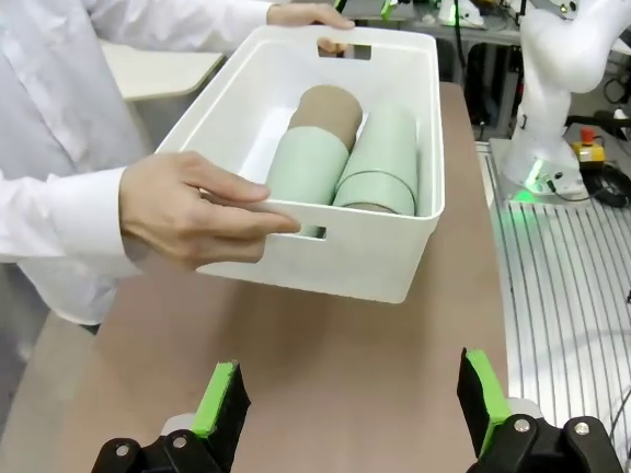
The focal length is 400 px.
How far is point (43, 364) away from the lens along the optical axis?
1500 mm

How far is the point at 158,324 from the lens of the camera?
0.554m

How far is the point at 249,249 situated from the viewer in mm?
295

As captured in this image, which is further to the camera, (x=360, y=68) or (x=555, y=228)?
(x=555, y=228)

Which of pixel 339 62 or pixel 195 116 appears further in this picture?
pixel 339 62

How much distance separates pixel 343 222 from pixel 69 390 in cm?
170.4

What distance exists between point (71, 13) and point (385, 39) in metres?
0.456

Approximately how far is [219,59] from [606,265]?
126.8cm

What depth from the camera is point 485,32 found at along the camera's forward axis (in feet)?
5.189

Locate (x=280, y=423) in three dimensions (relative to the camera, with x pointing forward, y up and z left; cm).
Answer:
(44.8, -22.7, 4.2)

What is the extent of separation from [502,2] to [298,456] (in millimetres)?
2393

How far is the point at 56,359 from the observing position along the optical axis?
1.515 meters

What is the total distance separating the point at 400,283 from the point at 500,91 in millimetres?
1999

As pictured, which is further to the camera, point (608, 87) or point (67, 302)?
point (608, 87)

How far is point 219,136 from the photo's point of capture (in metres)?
0.447

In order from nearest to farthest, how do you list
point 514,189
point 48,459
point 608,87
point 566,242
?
point 566,242
point 514,189
point 48,459
point 608,87

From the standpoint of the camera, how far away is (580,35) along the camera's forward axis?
0.540m

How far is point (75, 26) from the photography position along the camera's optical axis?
0.448 metres

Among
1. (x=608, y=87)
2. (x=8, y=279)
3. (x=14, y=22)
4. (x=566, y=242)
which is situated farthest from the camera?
(x=608, y=87)

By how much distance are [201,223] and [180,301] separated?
359 mm

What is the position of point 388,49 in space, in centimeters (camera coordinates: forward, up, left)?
(50.4, 25.9, -10.1)

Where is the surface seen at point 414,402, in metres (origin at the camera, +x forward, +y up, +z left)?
(0.450, -0.203, -0.123)

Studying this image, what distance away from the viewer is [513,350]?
0.612m
